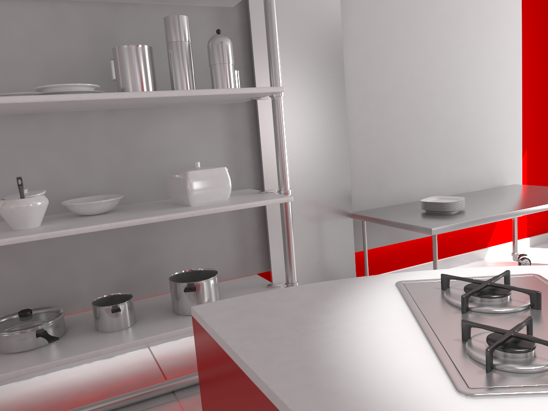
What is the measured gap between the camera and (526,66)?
414 cm

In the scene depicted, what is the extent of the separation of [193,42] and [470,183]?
7.46ft

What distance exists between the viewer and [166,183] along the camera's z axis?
2.56 meters

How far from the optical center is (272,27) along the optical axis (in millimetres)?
2374

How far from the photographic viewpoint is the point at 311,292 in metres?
1.02

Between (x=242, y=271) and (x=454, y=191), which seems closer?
(x=242, y=271)

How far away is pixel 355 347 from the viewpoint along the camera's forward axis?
749 millimetres

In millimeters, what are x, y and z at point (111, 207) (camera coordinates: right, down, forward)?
(-741, 9, 2157)

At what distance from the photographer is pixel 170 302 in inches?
96.0

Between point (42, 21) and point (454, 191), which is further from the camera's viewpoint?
point (454, 191)

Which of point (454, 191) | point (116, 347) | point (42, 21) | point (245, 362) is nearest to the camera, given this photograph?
point (245, 362)

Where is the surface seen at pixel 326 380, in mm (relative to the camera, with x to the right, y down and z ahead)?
(72, 242, 658)

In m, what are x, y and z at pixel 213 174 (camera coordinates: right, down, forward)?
(-0.28, -0.14, 2.23)

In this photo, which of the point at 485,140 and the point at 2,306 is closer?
the point at 2,306

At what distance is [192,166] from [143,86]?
67 cm

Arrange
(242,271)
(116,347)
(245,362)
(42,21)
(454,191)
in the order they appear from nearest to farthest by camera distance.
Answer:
(245,362)
(116,347)
(42,21)
(242,271)
(454,191)

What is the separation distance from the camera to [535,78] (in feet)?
13.8

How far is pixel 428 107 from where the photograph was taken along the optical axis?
331 centimetres

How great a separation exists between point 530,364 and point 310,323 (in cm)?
36

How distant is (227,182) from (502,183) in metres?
2.47

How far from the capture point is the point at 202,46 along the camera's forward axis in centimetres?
257

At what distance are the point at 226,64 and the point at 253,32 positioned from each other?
24.1 inches

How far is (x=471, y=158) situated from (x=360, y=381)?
325 centimetres
